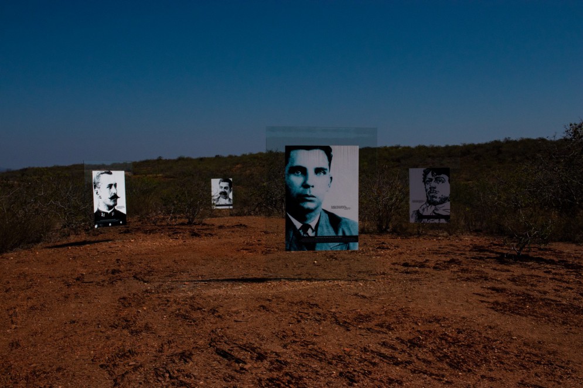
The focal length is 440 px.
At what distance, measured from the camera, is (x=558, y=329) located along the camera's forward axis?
4.80m

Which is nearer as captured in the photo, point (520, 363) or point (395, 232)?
point (520, 363)

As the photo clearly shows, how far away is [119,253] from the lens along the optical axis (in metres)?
9.20

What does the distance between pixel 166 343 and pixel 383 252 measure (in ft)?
19.5

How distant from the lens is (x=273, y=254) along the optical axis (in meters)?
8.88

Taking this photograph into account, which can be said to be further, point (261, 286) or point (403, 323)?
point (261, 286)

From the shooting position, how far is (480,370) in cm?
376

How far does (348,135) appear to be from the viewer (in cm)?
622

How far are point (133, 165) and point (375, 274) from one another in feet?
182

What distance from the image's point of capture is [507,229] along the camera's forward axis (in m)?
12.1

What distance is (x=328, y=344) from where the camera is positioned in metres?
4.22

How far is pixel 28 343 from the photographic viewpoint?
14.0 feet

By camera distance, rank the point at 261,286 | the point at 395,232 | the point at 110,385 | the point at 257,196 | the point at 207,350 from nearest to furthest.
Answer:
the point at 110,385
the point at 207,350
the point at 261,286
the point at 395,232
the point at 257,196

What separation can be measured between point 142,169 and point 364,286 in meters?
49.2

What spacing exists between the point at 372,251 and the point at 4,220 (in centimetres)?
813

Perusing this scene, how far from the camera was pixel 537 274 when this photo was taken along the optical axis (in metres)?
7.45

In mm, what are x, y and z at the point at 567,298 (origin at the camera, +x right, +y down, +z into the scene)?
(3759, 1425, 6008)

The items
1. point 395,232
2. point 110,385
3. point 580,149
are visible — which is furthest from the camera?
point 395,232

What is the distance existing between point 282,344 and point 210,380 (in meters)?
0.92

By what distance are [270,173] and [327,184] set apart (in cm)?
423

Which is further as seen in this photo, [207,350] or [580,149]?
[580,149]

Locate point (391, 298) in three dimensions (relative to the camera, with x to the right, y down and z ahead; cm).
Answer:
(133, 138, 584)

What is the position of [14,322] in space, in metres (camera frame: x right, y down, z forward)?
(-3.07, 1.42, 4.89)
